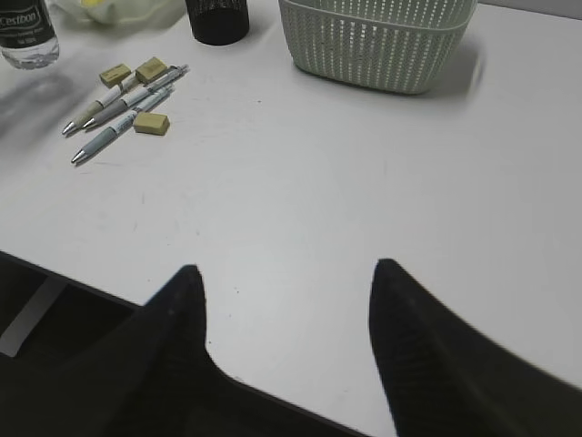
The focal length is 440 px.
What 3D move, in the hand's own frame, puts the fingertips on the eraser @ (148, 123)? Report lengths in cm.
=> 14.5 left, 5.0 down, 38.1 forward
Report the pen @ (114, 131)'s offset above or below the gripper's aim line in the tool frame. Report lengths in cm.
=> 5.8 down
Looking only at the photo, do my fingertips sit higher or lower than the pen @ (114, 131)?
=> lower
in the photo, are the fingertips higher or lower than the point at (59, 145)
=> lower
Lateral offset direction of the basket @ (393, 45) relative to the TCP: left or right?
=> right
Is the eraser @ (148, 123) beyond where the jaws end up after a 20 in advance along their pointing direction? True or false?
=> false
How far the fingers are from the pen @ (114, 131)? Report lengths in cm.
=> 42.5
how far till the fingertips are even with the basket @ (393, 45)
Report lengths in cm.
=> 37.9
